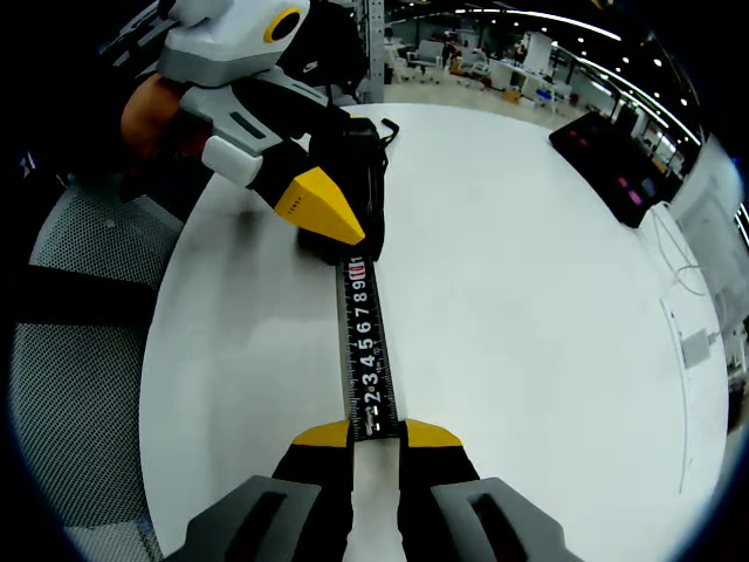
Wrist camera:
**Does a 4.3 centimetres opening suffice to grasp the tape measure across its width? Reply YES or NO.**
YES

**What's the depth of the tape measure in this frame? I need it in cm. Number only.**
10.9

